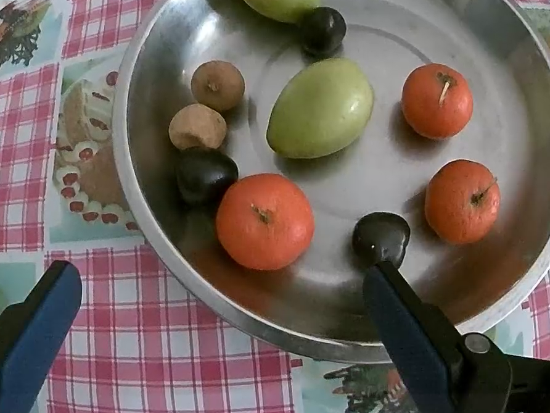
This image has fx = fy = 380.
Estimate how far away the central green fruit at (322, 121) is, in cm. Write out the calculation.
True size ≈ 3.8 cm
Edge pixels: (298, 73), (337, 151)
Apparent size = √((337 - 298)² + (151 - 73)²) = 87 px
Depth = focal length · true size / apparent size = 380 · 3.8 / 87 = 16.6 cm
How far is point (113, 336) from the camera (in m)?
0.165
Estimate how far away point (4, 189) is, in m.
0.208
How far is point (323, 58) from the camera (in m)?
0.202
